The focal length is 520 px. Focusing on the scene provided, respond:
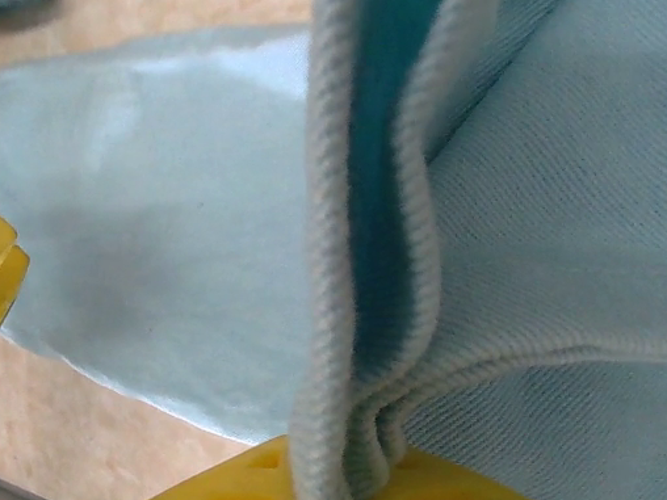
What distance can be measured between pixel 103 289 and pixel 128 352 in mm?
54

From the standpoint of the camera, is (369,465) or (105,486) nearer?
(369,465)

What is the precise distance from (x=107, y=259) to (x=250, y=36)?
20.2 centimetres

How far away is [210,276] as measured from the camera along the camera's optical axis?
344 mm

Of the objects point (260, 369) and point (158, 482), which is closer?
point (260, 369)

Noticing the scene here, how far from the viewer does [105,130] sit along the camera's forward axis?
385mm

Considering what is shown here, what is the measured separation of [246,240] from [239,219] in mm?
14

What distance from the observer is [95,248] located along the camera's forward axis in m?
0.401

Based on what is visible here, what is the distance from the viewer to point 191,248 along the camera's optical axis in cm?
35.2

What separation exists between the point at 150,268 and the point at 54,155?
140mm

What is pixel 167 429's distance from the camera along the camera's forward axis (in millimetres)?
377

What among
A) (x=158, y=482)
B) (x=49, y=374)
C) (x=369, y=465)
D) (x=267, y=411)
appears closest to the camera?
(x=369, y=465)

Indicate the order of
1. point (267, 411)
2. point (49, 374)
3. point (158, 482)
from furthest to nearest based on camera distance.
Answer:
point (49, 374), point (158, 482), point (267, 411)

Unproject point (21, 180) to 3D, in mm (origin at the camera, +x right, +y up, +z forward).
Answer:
(-274, 61, 444)

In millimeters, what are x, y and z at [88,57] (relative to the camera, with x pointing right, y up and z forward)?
(-185, 146, 387)

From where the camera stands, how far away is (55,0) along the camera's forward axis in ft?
1.317

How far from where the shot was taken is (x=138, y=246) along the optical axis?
37.6 cm

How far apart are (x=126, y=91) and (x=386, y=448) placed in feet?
1.188

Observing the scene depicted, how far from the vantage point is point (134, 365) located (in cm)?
38.9

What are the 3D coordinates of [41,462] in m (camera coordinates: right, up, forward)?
(-0.276, -0.201, 0.466)

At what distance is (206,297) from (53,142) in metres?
0.201

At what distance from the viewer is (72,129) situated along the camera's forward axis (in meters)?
0.404

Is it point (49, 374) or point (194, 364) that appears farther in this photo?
point (49, 374)
